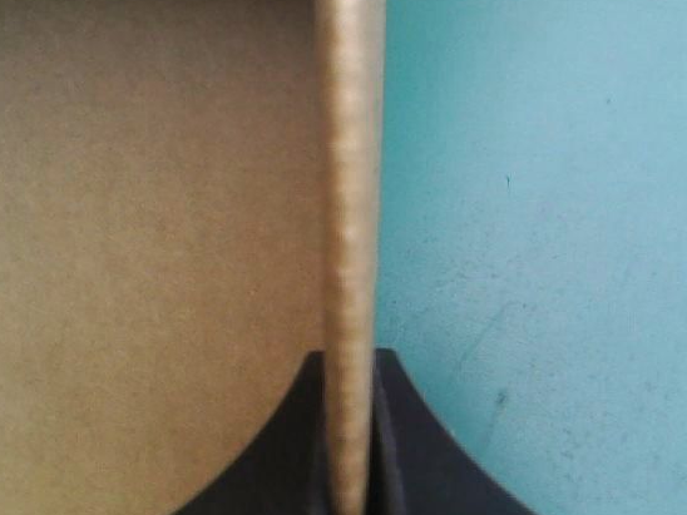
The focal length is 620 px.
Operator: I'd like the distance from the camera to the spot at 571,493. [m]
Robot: About 0.349 meters
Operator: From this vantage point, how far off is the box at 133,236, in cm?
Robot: About 17.4 centimeters
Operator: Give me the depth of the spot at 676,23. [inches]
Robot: About 17.1 inches
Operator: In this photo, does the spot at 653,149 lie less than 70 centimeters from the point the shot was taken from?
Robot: Yes
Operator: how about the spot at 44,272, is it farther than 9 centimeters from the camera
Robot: Yes
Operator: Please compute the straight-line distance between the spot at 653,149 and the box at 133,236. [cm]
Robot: About 35.7 centimeters
